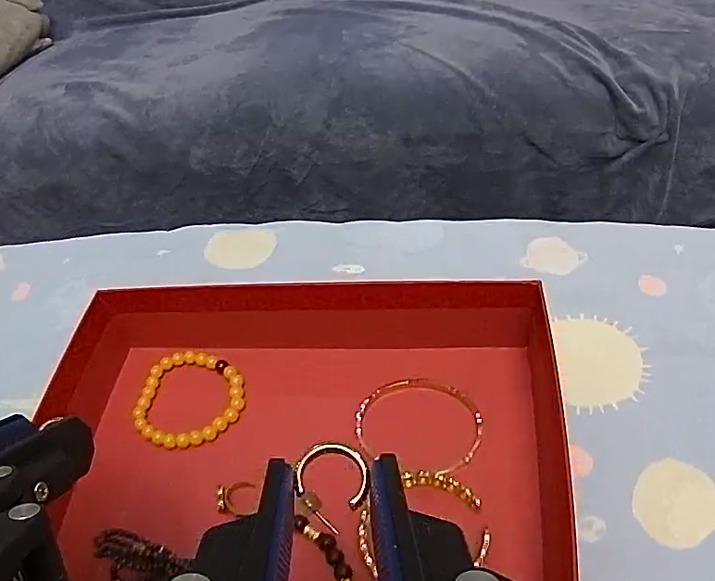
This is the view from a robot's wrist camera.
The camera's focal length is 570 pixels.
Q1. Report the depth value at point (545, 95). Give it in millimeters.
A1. approximately 708 millimeters

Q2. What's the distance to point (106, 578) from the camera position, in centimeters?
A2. approximately 22.5 centimeters

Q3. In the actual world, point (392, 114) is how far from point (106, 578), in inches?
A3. approximately 25.8 inches

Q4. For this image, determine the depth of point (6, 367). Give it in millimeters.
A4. approximately 337 millimeters

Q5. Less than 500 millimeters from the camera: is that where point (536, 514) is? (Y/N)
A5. Y

